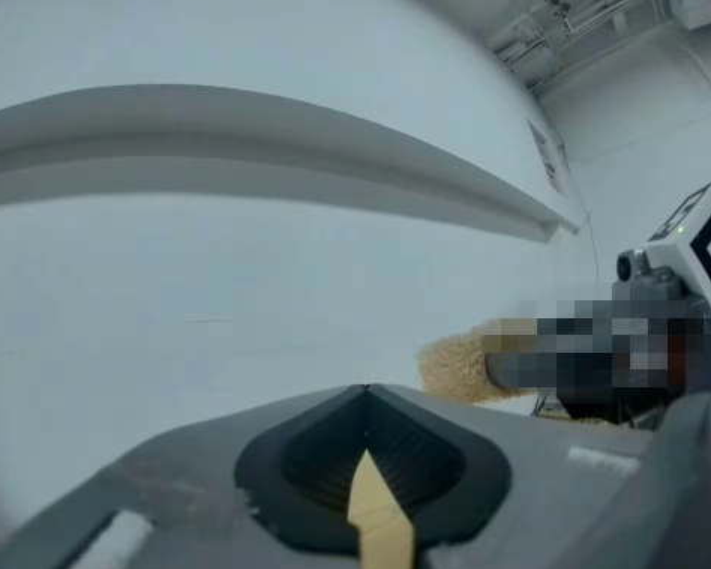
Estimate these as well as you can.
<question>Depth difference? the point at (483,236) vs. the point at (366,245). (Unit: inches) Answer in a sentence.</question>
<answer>It's 11.7 in deeper.</answer>
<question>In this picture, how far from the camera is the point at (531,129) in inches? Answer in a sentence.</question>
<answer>The depth is 47.1 in.</answer>
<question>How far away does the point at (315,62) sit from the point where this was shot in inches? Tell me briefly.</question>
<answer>Roughly 15.3 in from the viewpoint.</answer>
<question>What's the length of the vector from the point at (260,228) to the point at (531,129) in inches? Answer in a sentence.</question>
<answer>It's about 76.9 in.</answer>
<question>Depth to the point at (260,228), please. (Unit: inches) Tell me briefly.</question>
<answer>18.4 in from the camera.</answer>
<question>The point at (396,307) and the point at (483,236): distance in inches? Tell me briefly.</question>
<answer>Just about 22.9 in.</answer>
